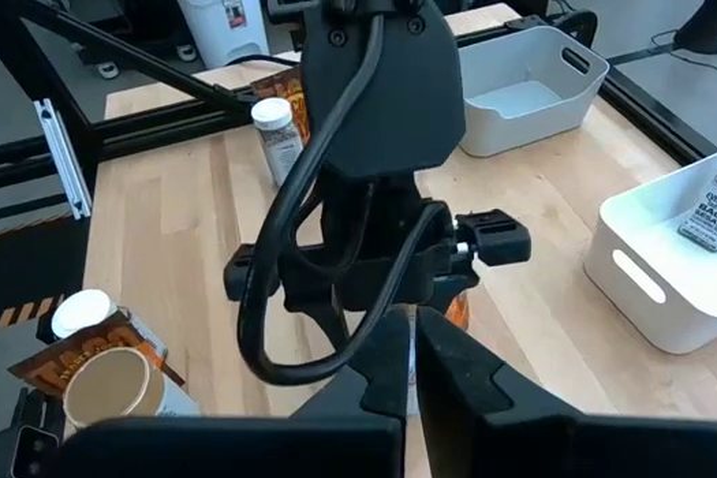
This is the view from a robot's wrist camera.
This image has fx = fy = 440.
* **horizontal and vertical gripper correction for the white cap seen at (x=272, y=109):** Left: 11.8 cm, then up: 2.7 cm.
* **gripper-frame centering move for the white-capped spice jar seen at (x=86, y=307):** Left: 23.3 cm, then down: 11.0 cm.
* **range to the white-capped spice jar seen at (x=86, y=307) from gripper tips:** 33.4 cm.
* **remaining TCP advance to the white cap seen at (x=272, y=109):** 42.2 cm.
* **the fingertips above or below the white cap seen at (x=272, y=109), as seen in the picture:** Below.
